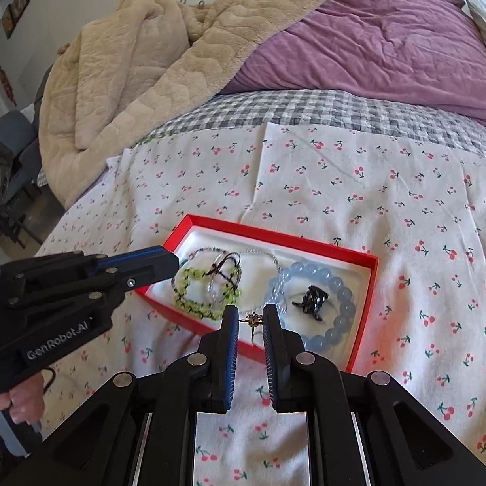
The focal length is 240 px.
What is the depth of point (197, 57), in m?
0.465
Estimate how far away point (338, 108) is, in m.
0.343
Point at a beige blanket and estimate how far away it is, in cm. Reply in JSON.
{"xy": [140, 63], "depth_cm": 53.5}
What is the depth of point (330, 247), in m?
0.176
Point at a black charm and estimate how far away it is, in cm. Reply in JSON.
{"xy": [312, 298], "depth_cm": 16.0}
